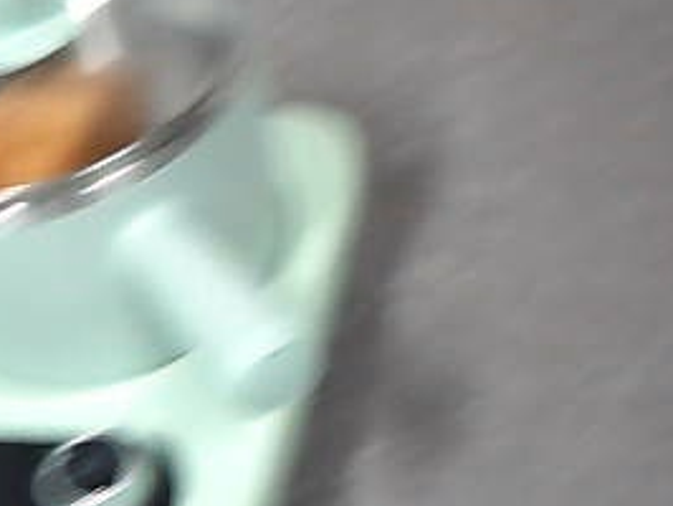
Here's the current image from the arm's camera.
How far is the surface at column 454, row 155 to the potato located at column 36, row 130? approx. 0.231 m
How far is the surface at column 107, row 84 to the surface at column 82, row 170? approx. 0.071 m
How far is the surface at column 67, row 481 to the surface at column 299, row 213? approx. 0.155 m
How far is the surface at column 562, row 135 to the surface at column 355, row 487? approx. 0.221 m
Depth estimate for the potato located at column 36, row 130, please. approx. 0.400 m
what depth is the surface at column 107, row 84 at approx. 0.418 m
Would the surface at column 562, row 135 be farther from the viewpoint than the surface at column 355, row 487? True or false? true
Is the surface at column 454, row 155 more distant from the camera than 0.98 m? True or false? false
